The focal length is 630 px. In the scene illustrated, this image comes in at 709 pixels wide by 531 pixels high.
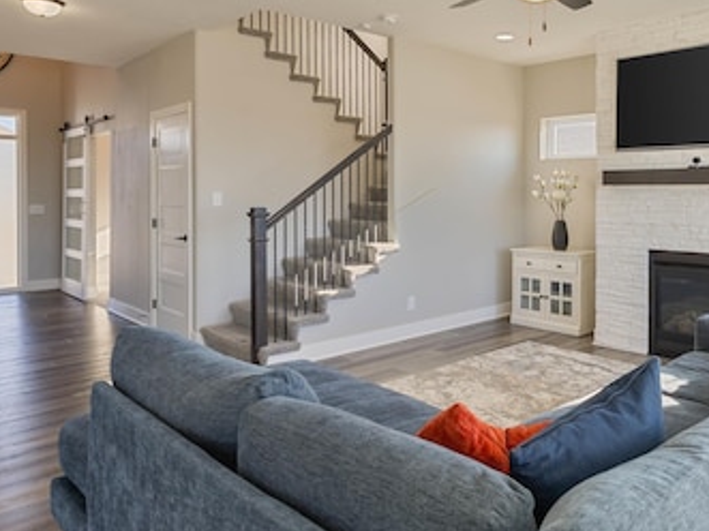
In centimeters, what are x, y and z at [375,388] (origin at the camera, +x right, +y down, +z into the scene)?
(12, 53, 287)

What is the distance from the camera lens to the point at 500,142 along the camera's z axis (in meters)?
6.50

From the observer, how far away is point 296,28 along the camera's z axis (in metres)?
6.09

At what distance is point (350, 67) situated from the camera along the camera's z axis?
21.7ft

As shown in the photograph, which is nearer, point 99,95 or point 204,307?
point 204,307

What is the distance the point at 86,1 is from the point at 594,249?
480 cm

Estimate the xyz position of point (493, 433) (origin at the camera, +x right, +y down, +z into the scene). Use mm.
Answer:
(330, 388, 1466)

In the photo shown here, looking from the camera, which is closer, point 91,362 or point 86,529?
point 86,529

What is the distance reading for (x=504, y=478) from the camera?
1153 mm

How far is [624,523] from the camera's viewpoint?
92 cm

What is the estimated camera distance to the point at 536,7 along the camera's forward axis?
4425 millimetres

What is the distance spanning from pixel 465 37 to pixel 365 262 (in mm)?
2258

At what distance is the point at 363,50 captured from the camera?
22.0 feet

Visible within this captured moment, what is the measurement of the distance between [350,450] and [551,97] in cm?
587

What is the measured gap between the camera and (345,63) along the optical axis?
6.57 metres

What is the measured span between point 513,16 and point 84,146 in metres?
5.98

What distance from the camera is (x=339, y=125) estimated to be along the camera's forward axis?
6.51 metres

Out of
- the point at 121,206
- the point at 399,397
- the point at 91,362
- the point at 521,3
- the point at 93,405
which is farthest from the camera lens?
the point at 121,206

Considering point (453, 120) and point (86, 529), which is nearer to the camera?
point (86, 529)

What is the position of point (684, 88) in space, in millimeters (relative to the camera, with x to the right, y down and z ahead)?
(2541, -1359, 4353)

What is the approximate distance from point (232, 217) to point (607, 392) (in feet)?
15.6

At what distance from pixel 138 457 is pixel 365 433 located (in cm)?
86

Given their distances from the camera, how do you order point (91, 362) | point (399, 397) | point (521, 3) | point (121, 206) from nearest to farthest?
1. point (399, 397)
2. point (521, 3)
3. point (91, 362)
4. point (121, 206)
